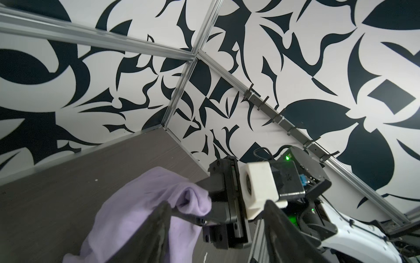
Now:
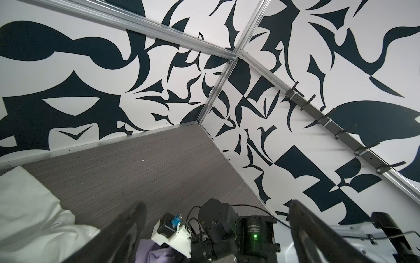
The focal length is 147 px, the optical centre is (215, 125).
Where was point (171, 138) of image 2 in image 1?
[132, 148]
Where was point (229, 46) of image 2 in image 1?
[185, 46]
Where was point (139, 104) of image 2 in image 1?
[84, 118]
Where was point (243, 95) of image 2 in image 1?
[205, 96]
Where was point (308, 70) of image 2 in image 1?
[262, 71]
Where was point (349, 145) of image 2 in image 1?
[299, 139]
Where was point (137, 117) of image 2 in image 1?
[84, 132]
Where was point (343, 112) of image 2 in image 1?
[293, 110]
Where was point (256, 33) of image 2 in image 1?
[212, 32]
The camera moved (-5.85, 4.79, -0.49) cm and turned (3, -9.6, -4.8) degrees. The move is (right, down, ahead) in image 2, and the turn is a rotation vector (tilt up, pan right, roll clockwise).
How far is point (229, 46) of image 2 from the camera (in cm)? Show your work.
In image 1: (185, 46)
Lens distortion: small, but non-square pixels can throw off triangulation
Depth by eye ≈ 69.4 cm
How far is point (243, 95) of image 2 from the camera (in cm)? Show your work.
In image 1: (205, 96)
Lens distortion: small
Without the rotation = (205, 96) rotated by (-3, 9.6, 4.8) degrees = (232, 104)
Disparity in x = 232 - 243 = -11 px
Pixels from centre = 232 - 215 = 17 px
Depth = (focal length * move right - pixels from centre * move ahead) / disparity = (147 * (-5.85) - 17 * (-0.49)) / (-11) = (-859.95 - (-8.33)) / (-11) = -851.62 / (-11) = 77.4 cm
